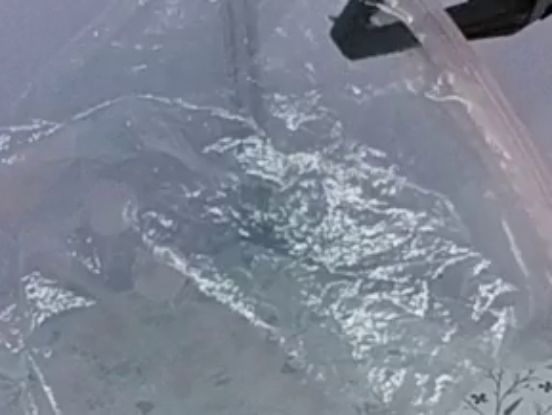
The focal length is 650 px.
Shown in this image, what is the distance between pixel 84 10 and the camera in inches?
24.80

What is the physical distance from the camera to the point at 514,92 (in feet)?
1.816

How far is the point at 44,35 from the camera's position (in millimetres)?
607

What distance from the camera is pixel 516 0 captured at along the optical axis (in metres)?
0.235

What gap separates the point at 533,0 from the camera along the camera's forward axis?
0.226m
